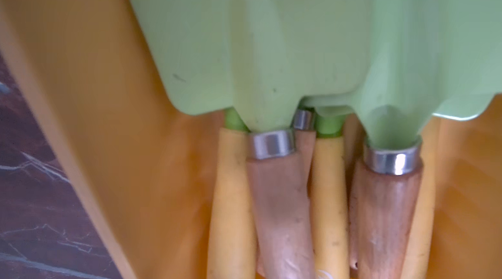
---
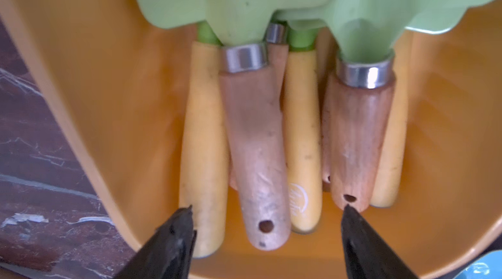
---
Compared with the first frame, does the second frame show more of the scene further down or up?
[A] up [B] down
B
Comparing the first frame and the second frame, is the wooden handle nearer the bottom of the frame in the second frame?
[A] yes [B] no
B
